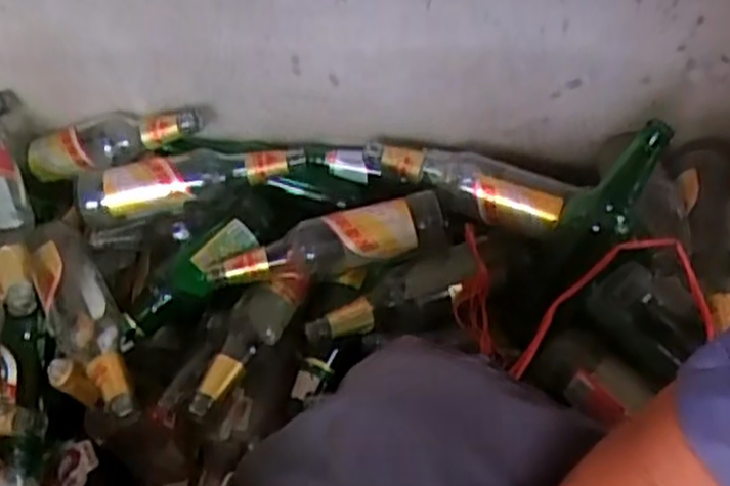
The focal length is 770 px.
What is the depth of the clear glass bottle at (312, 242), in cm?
83.2
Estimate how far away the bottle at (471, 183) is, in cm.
87.2
